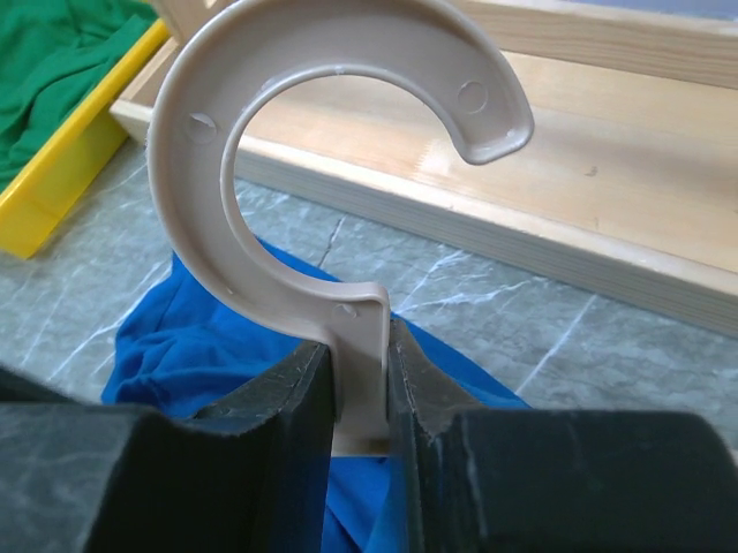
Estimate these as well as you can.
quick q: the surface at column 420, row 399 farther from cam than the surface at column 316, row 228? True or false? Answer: false
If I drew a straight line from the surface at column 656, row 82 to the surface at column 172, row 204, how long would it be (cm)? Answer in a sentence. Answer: Measured in 3D, the distance from the surface at column 656, row 82 to the surface at column 172, row 204 is 44.3 centimeters.
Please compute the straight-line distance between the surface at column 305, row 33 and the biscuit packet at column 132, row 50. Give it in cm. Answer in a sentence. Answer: I can't see the biscuit packet here.
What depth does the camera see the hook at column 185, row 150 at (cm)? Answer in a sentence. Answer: The camera is separated from the hook at column 185, row 150 by 9.1 centimeters.
